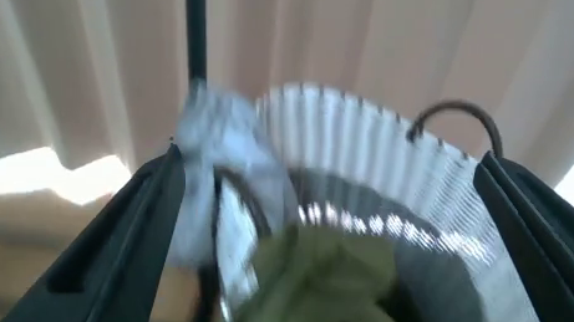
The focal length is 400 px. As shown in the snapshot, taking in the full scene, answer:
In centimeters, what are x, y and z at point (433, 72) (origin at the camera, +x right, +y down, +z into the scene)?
(30.7, -18.2, 83.6)

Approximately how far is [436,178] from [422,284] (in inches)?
6.39

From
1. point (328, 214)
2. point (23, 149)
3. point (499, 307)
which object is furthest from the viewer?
point (23, 149)

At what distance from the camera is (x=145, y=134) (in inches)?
36.93

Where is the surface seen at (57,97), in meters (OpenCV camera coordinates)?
(-0.475, -0.131, 0.865)

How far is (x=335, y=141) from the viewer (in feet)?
2.168

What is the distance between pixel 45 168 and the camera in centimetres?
96.3

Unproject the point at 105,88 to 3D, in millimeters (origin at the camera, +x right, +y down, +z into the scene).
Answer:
(-378, -150, 868)

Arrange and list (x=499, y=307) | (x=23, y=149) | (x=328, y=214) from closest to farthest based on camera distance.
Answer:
(x=499, y=307)
(x=328, y=214)
(x=23, y=149)

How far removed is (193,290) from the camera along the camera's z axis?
2.514ft

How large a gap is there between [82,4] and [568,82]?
3.010ft

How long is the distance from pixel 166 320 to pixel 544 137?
842 millimetres

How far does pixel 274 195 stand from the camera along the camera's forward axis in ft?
1.367

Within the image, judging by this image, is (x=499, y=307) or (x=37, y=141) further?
(x=37, y=141)

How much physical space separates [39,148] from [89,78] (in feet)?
0.856

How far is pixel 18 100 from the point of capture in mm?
891

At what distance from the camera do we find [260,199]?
39.7 centimetres

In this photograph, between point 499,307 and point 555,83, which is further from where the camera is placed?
point 555,83

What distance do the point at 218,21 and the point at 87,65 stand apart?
0.927ft

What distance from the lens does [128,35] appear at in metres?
0.782

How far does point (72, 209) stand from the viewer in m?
0.889

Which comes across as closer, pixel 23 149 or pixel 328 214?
pixel 328 214

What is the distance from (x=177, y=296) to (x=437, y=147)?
0.539 m
